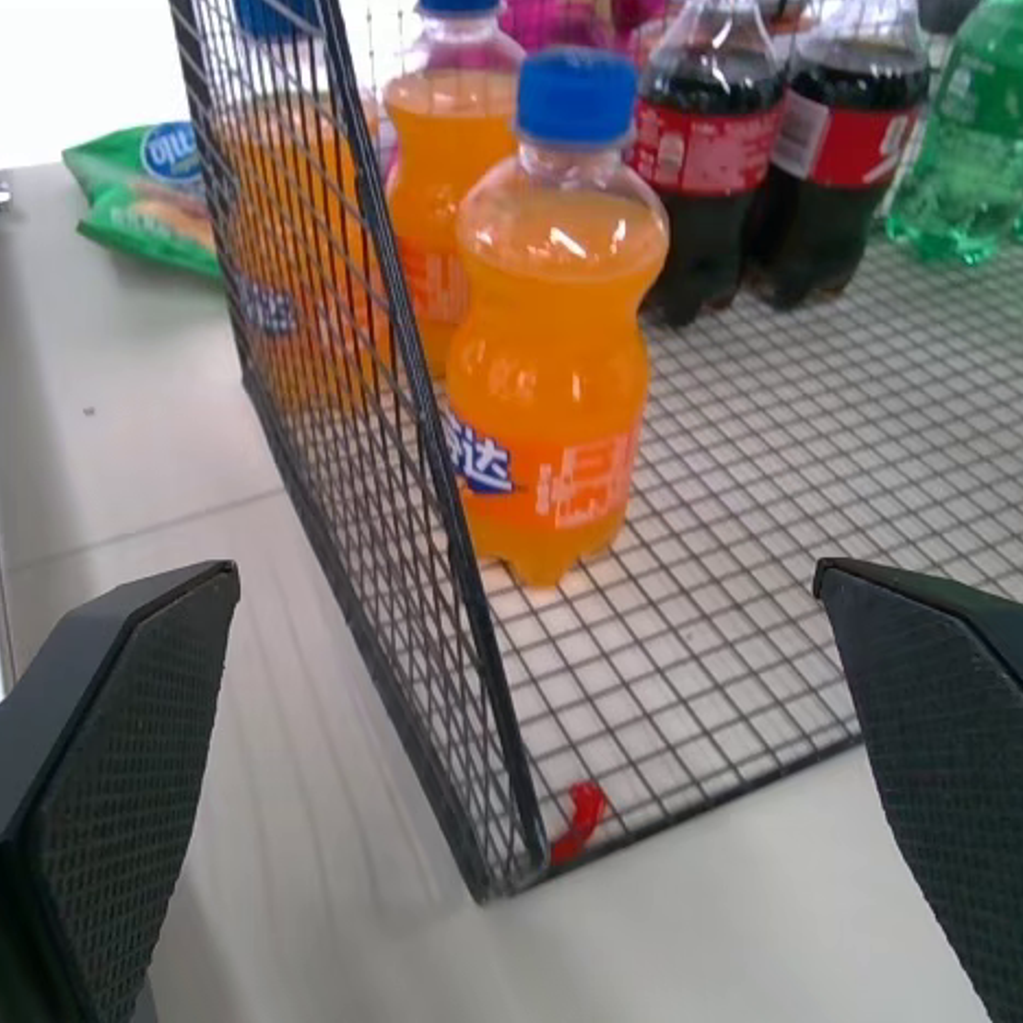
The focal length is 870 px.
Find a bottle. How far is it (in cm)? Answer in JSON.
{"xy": [565, 230], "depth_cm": 21.7}
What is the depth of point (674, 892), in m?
0.216
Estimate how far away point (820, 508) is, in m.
0.317
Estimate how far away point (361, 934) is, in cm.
21.0
